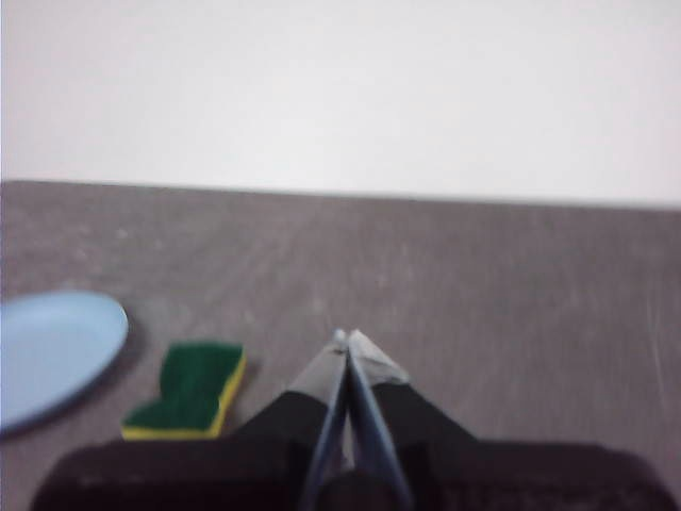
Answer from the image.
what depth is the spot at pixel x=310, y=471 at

7.5cm.

